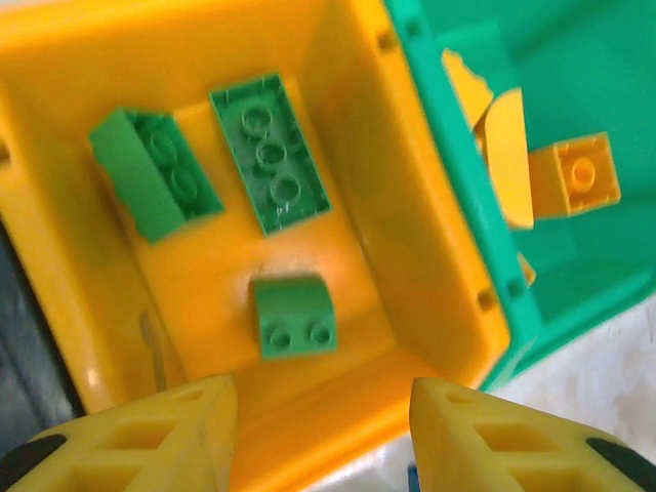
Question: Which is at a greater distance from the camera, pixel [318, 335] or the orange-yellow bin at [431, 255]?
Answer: Pixel [318, 335].

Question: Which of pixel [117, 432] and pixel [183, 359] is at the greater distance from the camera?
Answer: Pixel [183, 359].

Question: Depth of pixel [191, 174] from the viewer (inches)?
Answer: 6.6 inches.

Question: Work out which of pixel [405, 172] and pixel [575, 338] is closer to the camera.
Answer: Pixel [405, 172].

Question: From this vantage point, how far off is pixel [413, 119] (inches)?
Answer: 5.0 inches.

